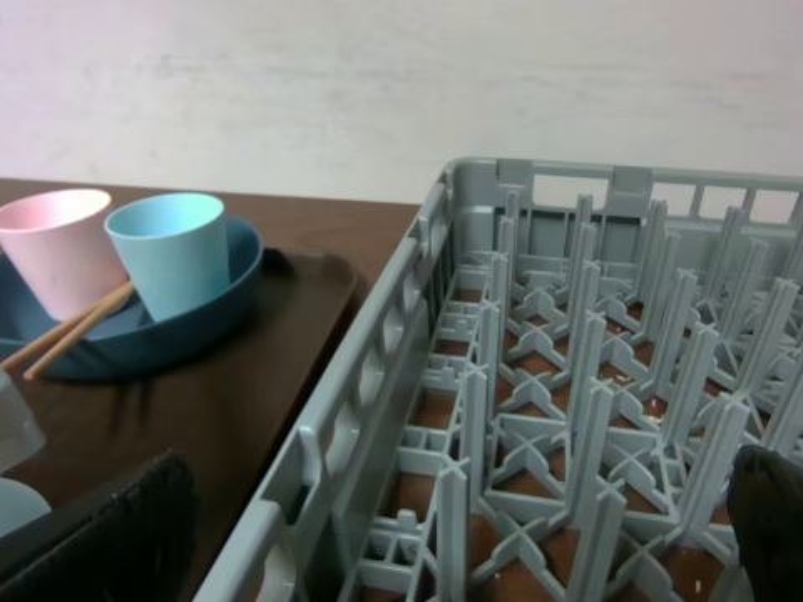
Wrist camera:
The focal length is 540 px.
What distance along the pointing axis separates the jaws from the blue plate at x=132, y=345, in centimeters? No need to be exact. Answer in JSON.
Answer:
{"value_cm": 22}
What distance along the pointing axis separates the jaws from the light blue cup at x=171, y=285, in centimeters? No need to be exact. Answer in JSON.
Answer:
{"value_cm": 26}
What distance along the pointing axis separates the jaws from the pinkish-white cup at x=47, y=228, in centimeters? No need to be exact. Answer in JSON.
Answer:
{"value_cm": 26}
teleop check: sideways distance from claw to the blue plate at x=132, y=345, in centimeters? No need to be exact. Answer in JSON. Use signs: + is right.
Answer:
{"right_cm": -20}
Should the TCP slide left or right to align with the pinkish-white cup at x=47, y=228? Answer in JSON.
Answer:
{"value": "left"}
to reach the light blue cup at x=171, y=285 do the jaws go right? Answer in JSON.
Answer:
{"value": false}
